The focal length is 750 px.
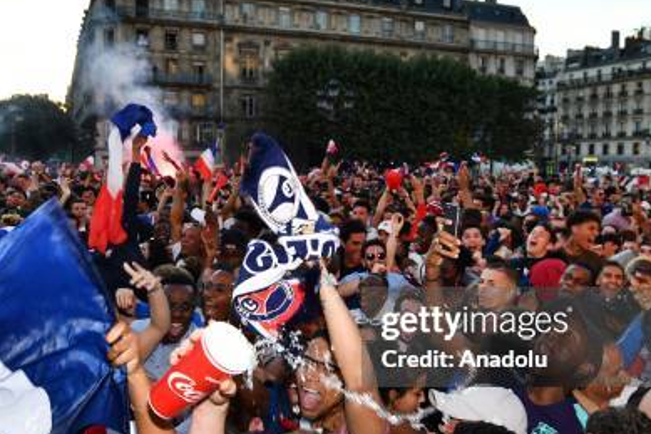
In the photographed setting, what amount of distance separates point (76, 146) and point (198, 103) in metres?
25.0

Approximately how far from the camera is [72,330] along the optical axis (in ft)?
8.93

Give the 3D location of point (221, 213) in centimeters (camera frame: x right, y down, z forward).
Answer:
(-151, -5, 1081)

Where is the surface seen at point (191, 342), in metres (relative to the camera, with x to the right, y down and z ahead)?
(-0.40, 0.37, 2.19)

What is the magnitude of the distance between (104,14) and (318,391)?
190 ft

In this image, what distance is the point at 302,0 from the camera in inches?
2456

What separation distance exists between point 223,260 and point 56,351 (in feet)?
15.2

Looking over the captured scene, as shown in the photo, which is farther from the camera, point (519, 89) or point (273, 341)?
point (519, 89)

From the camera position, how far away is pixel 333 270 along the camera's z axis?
617 cm

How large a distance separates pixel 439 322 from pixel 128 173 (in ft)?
7.43

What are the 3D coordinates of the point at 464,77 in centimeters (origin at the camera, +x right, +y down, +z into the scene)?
(1004, -1010, 5555)

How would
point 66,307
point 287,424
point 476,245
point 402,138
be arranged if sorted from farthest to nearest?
1. point 402,138
2. point 476,245
3. point 287,424
4. point 66,307

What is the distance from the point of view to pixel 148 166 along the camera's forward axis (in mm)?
11765

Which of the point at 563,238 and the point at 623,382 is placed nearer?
the point at 623,382

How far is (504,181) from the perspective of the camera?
24507mm

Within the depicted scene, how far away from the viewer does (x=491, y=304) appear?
4925 millimetres

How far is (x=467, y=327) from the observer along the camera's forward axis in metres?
4.61

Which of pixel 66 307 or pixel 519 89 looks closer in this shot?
pixel 66 307

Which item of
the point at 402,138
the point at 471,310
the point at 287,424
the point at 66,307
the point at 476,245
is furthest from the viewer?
the point at 402,138

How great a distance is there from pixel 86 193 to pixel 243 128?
153 feet

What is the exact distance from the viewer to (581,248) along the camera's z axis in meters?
7.49

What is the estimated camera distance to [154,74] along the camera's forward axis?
188 ft

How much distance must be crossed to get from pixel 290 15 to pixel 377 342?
60814 mm
